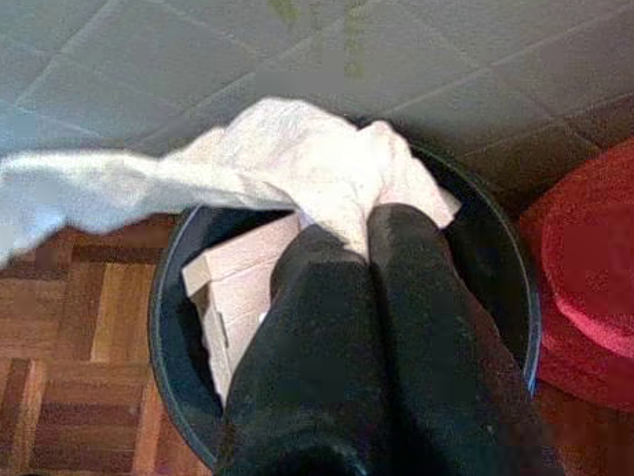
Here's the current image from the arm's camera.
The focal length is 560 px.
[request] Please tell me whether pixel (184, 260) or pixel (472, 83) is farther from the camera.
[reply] pixel (184, 260)
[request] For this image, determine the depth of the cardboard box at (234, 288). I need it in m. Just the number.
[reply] 0.528
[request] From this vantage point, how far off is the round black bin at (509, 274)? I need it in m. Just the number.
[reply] 0.461
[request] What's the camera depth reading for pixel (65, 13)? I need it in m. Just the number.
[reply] 0.336
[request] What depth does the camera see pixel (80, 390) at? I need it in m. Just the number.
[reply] 0.740
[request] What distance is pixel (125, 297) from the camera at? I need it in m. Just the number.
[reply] 0.765
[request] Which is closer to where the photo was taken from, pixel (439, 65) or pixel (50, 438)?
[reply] pixel (439, 65)
